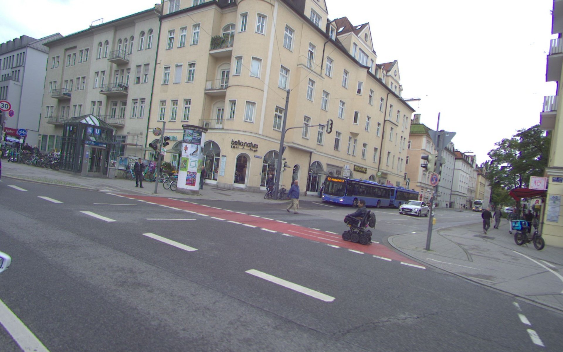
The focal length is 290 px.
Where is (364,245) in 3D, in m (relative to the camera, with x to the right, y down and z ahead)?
(2.50, 1.83, 8.90)

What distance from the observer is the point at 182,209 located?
11.2m

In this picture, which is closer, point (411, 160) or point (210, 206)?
point (210, 206)

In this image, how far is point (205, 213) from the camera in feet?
36.2

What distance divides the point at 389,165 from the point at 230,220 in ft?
140

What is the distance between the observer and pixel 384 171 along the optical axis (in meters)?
46.3

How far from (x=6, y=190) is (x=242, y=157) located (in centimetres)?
2130

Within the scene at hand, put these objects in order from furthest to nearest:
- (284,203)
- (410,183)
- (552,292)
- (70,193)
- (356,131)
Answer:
(410,183), (356,131), (284,203), (70,193), (552,292)

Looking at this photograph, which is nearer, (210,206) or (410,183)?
(210,206)

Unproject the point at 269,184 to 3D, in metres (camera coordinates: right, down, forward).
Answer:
(-1.16, 0.03, 25.29)

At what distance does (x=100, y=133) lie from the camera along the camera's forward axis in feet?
67.6

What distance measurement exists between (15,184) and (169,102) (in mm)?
21396

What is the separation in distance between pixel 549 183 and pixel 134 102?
1527 inches

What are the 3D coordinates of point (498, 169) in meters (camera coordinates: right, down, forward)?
(40.13, -2.61, 53.72)

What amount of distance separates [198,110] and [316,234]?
75.0ft

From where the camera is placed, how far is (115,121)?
3707cm

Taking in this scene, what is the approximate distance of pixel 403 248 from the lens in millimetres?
9457

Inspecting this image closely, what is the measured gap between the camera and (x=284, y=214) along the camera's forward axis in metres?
14.2

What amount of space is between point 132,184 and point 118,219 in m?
11.9

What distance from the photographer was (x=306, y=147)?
30.6m

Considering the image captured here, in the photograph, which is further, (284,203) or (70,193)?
(284,203)

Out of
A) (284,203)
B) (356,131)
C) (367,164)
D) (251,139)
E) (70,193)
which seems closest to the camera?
(70,193)

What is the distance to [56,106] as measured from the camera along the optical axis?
45627 millimetres
